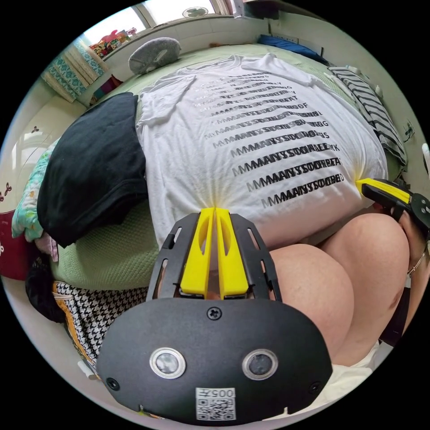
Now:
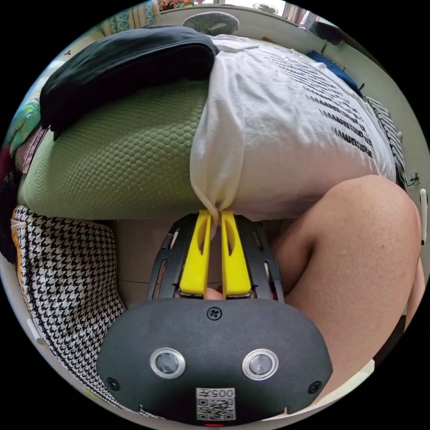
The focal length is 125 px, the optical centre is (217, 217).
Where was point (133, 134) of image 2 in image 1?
[131, 257]
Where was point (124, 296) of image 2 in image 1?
hidden
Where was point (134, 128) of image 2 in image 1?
[129, 253]
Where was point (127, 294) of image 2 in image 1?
hidden
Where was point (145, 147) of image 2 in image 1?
[141, 265]
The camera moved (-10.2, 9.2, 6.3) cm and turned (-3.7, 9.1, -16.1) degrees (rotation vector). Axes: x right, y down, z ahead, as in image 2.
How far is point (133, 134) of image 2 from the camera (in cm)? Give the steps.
Match in image 1: (131, 257)
Lens distortion: too large to triangulate
Estimated depth ≈ 9.1 cm
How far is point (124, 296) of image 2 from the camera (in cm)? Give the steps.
Match in image 1: hidden, so can't triangulate
Estimated depth ≈ 45.5 cm
